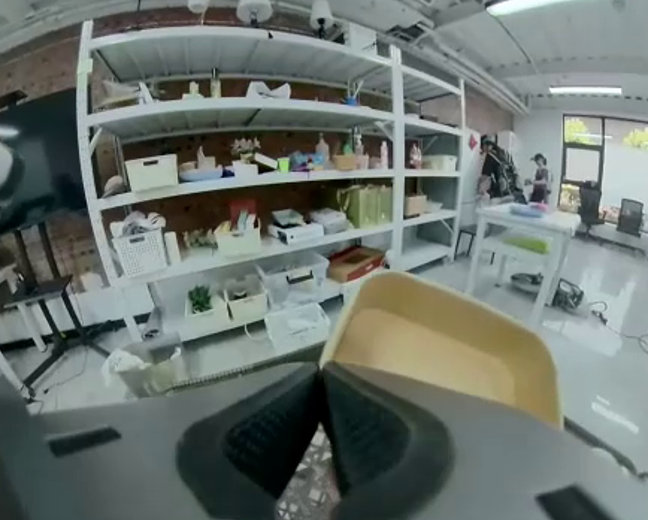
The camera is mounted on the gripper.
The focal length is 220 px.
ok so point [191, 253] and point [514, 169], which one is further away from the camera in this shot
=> point [514, 169]
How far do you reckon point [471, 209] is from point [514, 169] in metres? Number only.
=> 0.89
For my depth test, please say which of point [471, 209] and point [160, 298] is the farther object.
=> point [471, 209]
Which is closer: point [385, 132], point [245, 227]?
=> point [245, 227]
